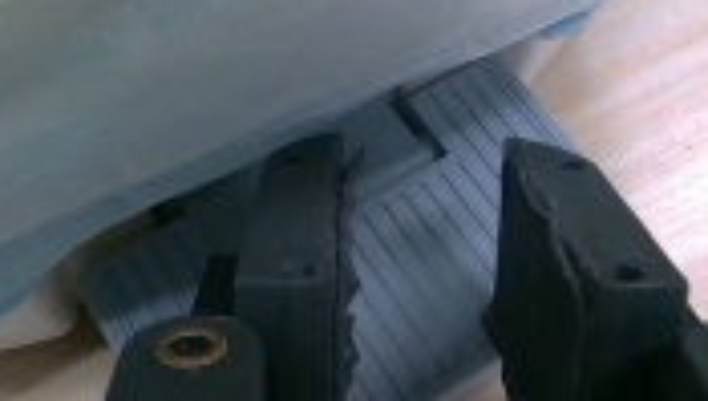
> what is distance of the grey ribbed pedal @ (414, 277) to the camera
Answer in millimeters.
100 mm from the camera.
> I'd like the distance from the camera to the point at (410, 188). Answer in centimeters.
It's about 10.3 cm away.
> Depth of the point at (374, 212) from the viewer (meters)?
Looks like 0.102 m.
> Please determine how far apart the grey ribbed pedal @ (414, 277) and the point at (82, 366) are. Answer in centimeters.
Roughly 4.1 cm in a straight line.
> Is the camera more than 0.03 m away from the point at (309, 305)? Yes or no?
yes
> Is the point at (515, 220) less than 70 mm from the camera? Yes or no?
no
